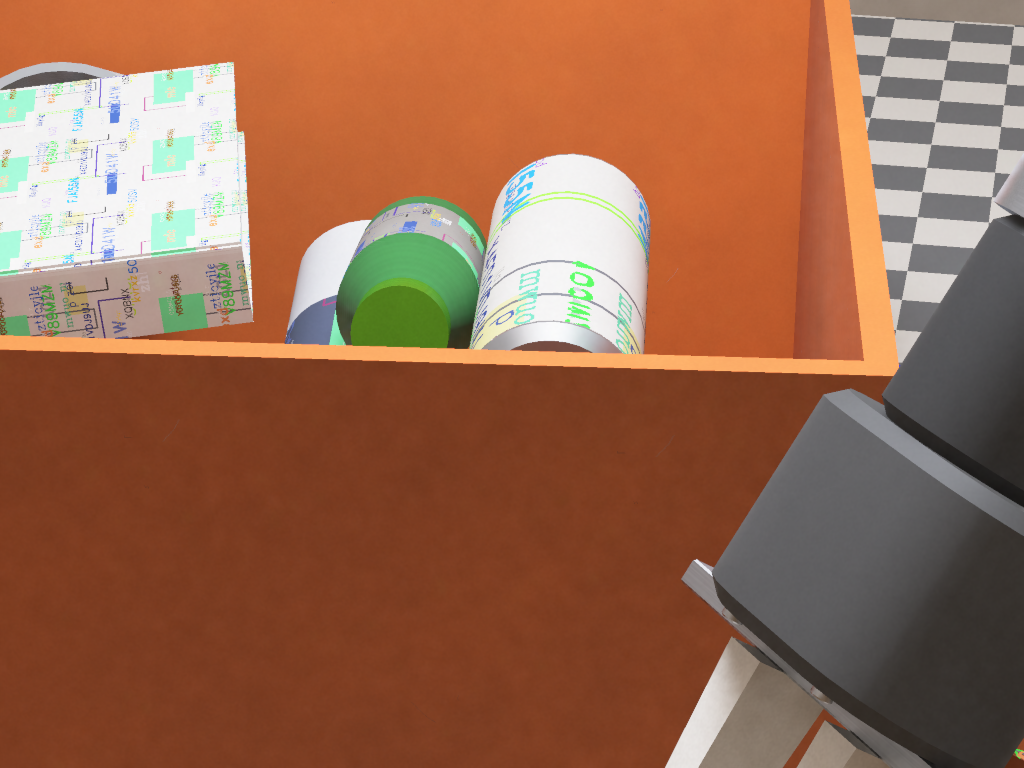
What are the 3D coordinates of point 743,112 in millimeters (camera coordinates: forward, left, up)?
(1086, -86, 101)

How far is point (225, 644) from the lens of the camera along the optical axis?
2.434 ft

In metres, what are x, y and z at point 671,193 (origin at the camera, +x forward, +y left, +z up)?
(1.102, -0.060, 0.072)

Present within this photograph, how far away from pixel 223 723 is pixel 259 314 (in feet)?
1.309

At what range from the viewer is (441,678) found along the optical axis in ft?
2.434

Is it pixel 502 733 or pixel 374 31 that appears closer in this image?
pixel 502 733

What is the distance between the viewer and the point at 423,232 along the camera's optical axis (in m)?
0.935

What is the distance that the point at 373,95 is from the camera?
1.092m

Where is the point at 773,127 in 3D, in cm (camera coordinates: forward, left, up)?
(108.8, -9.7, 9.5)

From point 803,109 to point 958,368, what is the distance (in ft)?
1.729

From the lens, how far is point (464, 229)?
3.194 feet

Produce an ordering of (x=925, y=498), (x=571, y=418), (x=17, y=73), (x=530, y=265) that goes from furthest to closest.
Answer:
(x=17, y=73) > (x=530, y=265) > (x=571, y=418) > (x=925, y=498)

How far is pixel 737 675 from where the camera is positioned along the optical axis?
23.64 inches

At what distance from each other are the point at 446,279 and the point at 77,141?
12.3 centimetres

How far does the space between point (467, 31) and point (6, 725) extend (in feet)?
1.333

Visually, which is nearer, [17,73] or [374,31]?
[17,73]

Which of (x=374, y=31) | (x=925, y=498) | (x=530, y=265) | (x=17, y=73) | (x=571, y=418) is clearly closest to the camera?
(x=925, y=498)

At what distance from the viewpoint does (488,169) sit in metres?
1.102

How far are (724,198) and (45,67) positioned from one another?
0.266 m

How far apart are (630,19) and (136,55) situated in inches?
7.27

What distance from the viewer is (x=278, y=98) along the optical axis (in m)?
1.095

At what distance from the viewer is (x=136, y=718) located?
0.753m
